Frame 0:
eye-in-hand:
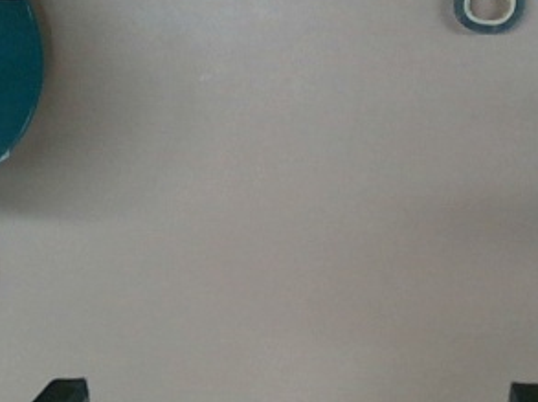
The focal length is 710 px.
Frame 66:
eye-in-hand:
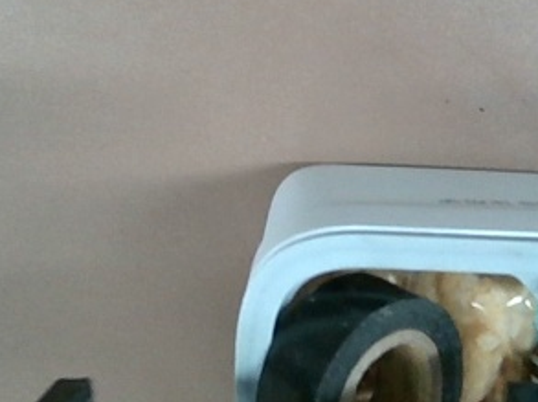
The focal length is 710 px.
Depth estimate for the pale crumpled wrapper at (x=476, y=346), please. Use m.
About 0.173 m
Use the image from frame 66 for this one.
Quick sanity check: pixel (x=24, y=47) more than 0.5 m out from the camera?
No
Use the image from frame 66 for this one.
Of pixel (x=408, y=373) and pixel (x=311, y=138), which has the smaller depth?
Pixel (x=408, y=373)
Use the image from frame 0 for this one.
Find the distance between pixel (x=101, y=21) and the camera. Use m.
About 0.612 m
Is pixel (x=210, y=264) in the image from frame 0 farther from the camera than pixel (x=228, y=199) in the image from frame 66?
Yes
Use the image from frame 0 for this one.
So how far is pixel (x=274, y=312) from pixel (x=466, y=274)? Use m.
About 0.176 m
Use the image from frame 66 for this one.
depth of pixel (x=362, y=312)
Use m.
About 0.147 m
